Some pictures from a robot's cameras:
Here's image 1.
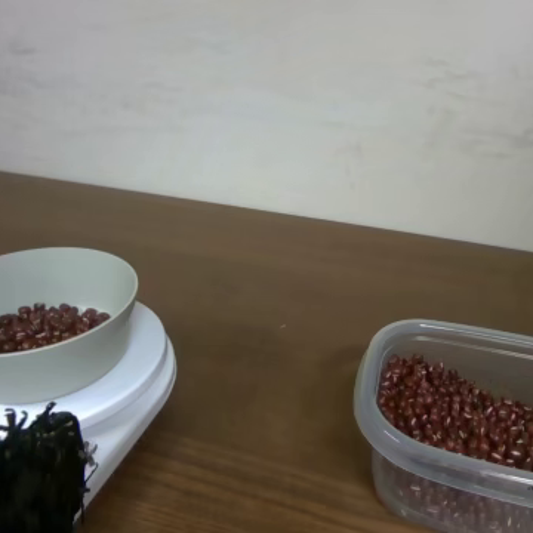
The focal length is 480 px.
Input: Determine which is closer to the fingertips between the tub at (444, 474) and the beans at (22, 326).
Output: the tub
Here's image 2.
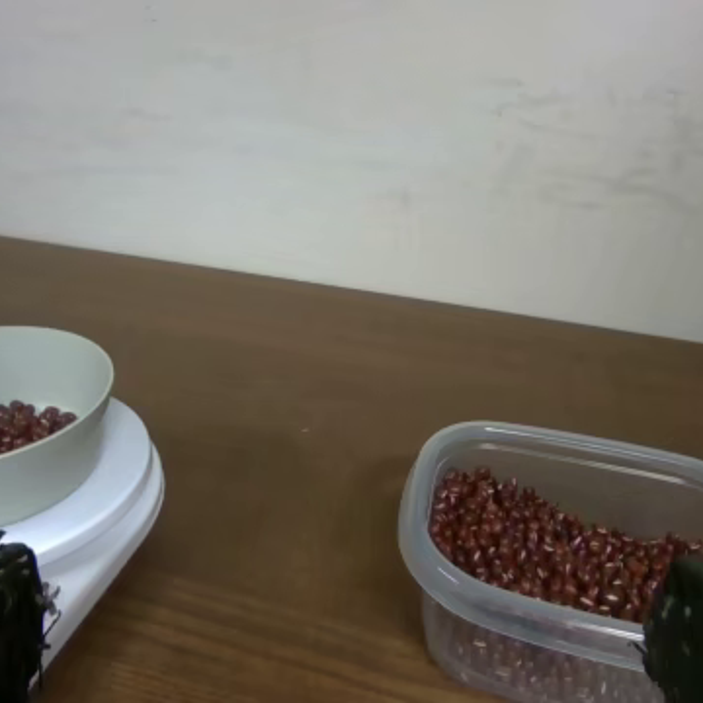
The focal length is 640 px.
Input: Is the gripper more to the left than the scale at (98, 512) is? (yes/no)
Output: no
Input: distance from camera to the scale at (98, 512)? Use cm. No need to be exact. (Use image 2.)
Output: 29 cm
